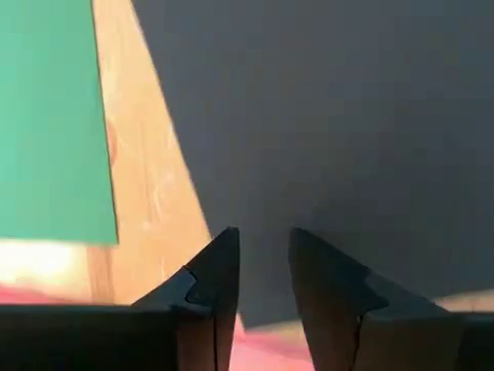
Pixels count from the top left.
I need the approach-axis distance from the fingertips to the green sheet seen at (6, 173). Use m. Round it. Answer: 0.08 metres more.
